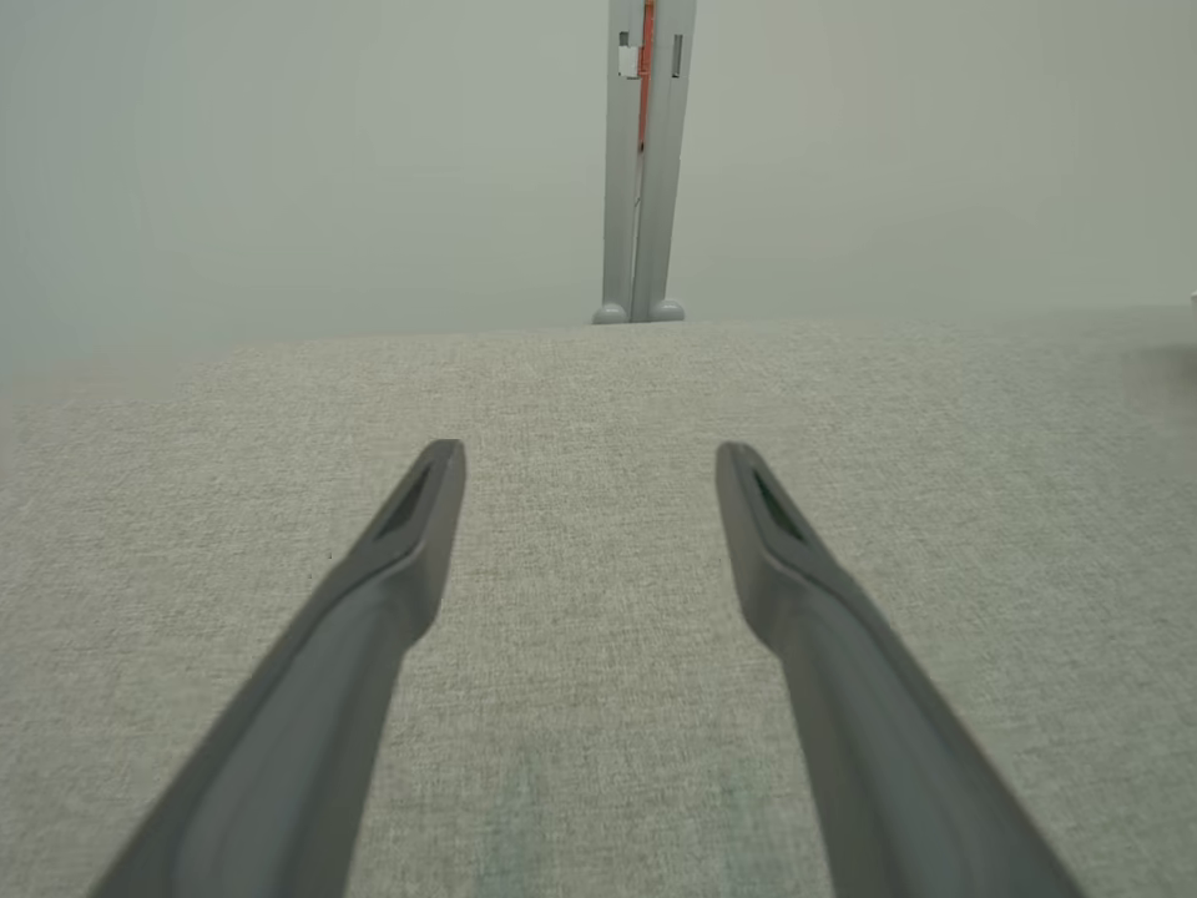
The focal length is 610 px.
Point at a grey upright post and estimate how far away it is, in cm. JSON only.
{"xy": [645, 164], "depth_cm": 60.8}
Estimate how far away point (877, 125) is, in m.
0.612
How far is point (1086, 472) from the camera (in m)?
0.236
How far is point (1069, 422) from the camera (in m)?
0.267
